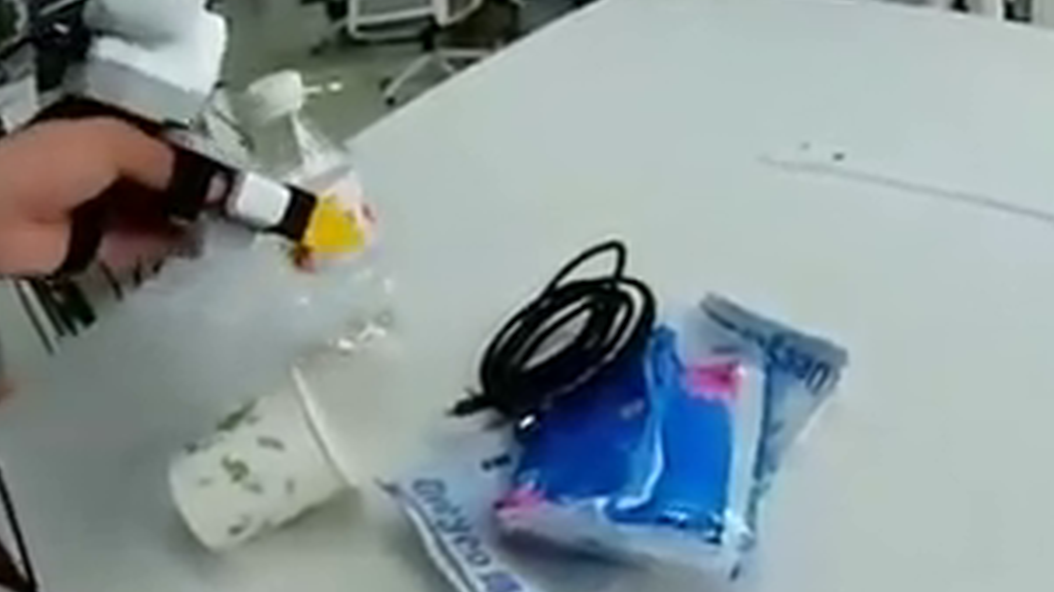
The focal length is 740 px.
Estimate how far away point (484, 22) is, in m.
3.233
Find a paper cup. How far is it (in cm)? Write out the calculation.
Pixel: (264, 471)
Edges: (227, 421), (282, 523)
Span in pixels = √((282 - 227)² + (523 - 421)²) = 116 px
Physical span ≈ 5.4 cm
Distance from the camera = focal length · physical span / span in pixels = 740 · 5.4 / 116 = 34.4 cm
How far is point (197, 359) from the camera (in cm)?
49.8
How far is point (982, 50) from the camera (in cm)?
70.4
